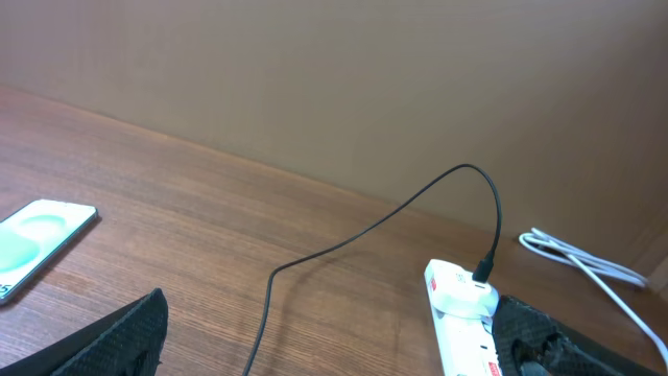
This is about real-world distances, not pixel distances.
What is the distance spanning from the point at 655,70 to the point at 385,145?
408 mm

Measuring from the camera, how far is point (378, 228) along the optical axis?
0.534 metres

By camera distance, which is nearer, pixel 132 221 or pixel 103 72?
pixel 132 221

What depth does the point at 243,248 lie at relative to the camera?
40.6 cm

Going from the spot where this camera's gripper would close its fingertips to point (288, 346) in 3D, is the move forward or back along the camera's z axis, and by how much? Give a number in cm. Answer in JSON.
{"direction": "forward", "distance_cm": 20.7}

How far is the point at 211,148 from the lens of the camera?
64.1 cm

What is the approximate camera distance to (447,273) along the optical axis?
37.0 centimetres

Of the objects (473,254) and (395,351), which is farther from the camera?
(473,254)

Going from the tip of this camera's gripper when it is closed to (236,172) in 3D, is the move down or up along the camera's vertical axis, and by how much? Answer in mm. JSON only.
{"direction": "up", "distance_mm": 59}

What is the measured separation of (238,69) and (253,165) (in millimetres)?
170

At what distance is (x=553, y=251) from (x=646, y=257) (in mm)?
166

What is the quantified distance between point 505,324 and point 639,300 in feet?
2.104

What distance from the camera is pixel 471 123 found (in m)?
0.567

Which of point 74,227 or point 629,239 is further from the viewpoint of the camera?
point 629,239

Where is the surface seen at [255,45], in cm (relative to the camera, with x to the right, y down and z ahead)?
(-12.8, -24.0, 57.1)

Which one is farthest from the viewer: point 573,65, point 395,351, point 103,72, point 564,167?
point 103,72

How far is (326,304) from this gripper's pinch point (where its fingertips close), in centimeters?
28.0

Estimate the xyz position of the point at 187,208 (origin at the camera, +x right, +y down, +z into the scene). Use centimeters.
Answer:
(-19.1, 2.8, 45.0)

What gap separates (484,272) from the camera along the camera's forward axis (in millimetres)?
363

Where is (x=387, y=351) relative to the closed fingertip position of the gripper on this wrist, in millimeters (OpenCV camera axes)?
(55, 123, 229)

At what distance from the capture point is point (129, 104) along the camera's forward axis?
65.0cm

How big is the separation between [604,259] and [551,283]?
189 millimetres

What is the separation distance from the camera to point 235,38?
0.571m

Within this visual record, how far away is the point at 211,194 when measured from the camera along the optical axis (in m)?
0.495

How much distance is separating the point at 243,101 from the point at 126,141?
0.690 feet

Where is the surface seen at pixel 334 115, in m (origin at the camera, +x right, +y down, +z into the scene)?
(0.007, -0.126, 0.596)

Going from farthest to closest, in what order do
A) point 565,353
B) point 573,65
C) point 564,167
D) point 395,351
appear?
point 564,167, point 573,65, point 395,351, point 565,353
